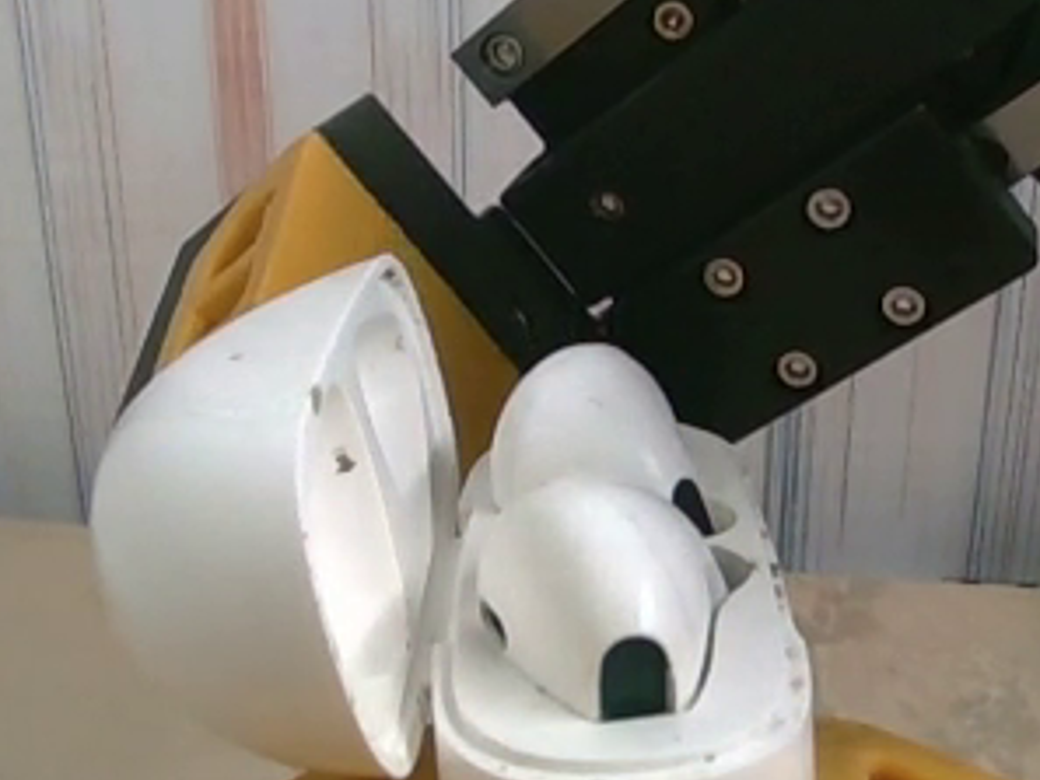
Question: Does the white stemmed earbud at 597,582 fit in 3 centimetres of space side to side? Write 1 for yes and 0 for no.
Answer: 1

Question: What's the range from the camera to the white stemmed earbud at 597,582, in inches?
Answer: 2.8 inches from the camera.

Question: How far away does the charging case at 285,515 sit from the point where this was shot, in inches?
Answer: Roughly 2.8 inches from the viewpoint.

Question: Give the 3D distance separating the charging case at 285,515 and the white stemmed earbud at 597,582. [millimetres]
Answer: Straight line: 17 millimetres.

